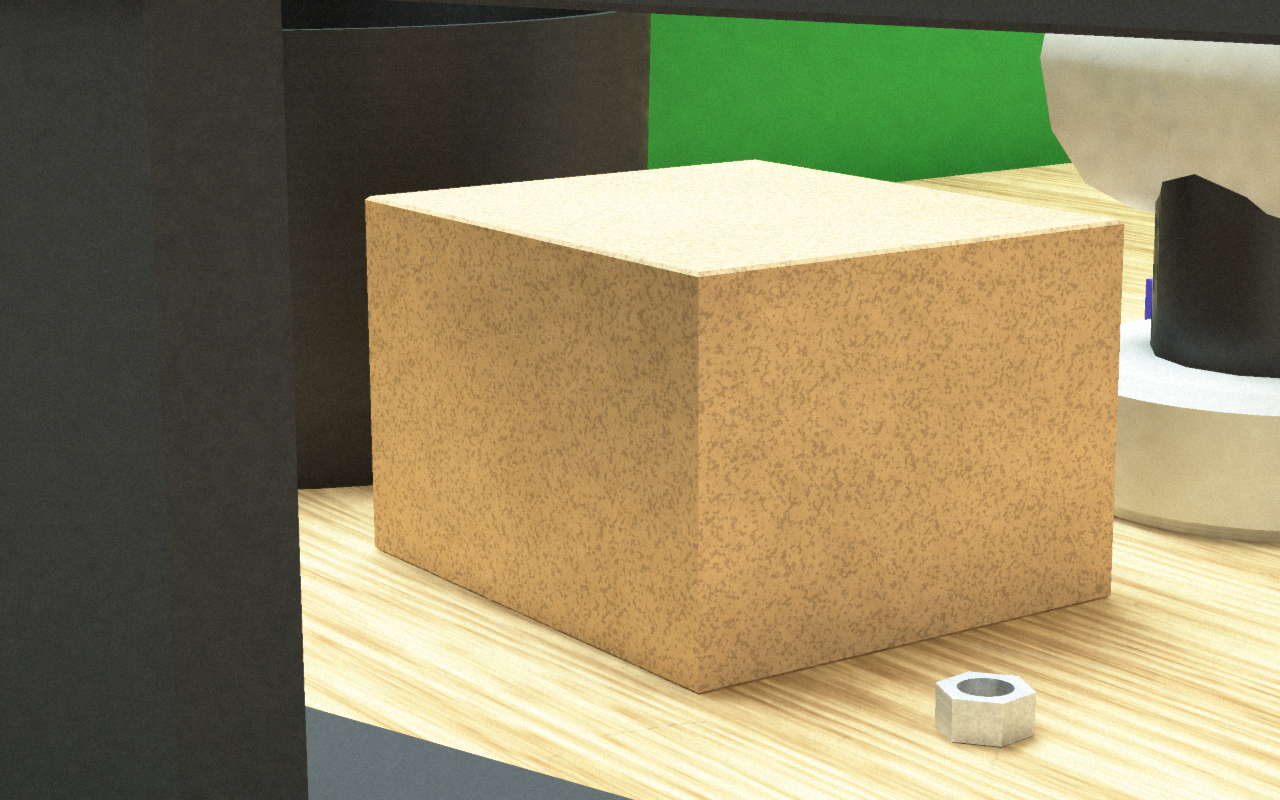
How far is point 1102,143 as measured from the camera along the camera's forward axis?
628 millimetres

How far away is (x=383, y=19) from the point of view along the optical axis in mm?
811

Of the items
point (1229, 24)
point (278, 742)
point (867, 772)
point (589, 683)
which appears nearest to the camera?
point (1229, 24)

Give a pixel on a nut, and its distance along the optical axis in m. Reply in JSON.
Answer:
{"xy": [985, 709], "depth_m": 0.462}

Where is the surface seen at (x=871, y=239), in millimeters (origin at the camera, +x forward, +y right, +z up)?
(510, 46, 32)

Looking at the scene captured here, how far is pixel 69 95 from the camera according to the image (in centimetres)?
34.9

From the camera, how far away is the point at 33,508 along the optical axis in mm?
369

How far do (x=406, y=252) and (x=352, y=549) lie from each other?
0.07 meters

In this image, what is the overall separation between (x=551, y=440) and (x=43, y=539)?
168mm

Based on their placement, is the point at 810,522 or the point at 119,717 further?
the point at 810,522

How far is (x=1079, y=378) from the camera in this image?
1.755ft

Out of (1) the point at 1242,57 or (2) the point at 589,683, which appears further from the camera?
(1) the point at 1242,57

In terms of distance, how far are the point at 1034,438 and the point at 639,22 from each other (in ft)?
0.70

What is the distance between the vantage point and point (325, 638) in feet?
1.73

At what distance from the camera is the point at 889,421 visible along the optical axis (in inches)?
19.94

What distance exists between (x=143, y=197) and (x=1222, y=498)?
32.4cm

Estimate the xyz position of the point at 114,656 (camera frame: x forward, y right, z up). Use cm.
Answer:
(36.4, -7.4, -3.6)

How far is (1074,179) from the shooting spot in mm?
1209
